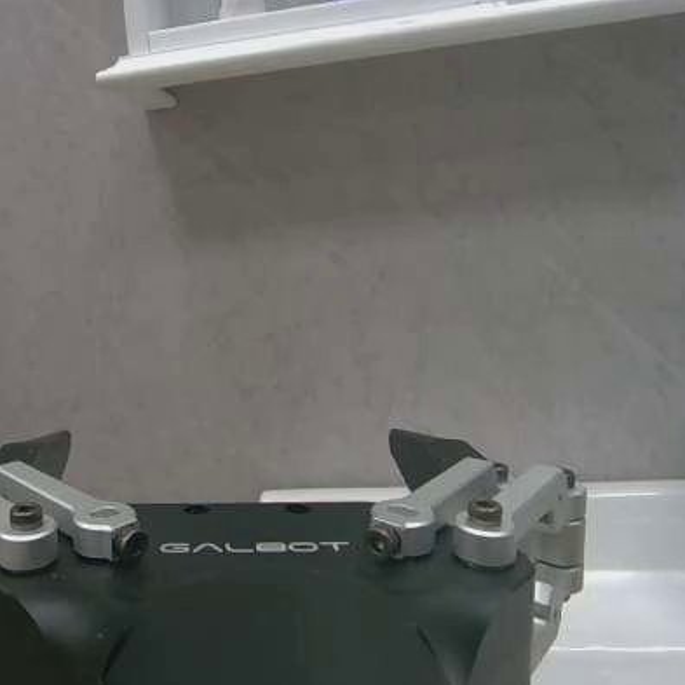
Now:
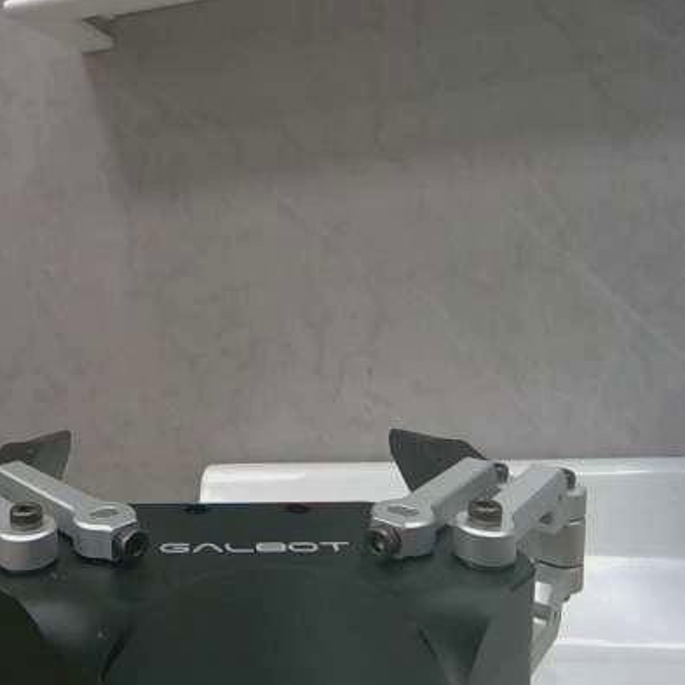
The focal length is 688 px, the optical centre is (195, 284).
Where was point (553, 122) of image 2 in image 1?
[579, 181]
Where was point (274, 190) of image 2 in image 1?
[325, 239]
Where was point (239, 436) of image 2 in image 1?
[291, 463]
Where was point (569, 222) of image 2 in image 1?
[593, 269]
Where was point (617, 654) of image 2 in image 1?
[652, 659]
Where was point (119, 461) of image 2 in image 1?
[176, 487]
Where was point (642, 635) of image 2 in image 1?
[672, 642]
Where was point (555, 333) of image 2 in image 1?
[581, 369]
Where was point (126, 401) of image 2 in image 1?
[183, 432]
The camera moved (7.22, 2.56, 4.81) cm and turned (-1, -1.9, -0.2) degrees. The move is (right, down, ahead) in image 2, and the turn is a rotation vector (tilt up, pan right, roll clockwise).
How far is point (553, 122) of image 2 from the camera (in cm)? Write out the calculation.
In image 1: (579, 181)
Lens distortion: small
Without the rotation = (579, 181) rotated by (1, 1.9, 0.2) degrees = (611, 168)
Parallax in x = 611 − 553 = 58 px
Pixels from centre = 611 − 195 = 416 px
Depth = (focal length × move right − pixels from centre × move ahead) ÷ parallax = (688 × 7.22 − 416 × 4.81) ÷ 58 = (4967.36 − 2000.96) ÷ 58 = 2966.4 ÷ 58 = 51.1 cm
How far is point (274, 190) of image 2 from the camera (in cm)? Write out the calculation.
In image 1: (325, 239)
Lens distortion: small
Without the rotation = (325, 239) rotated by (1, 1.9, 0.2) degrees = (349, 227)
Parallax in x = 349 − 274 = 75 px
Pixels from centre = 349 − 195 = 154 px
Depth = (focal length × move right − pixels from centre × move ahead) ÷ parallax = (688 × 7.22 − 154 × 4.81) ÷ 75 = (4967.36 − 740.74) ÷ 75 = 4226.62 ÷ 75 = 56.4 cm
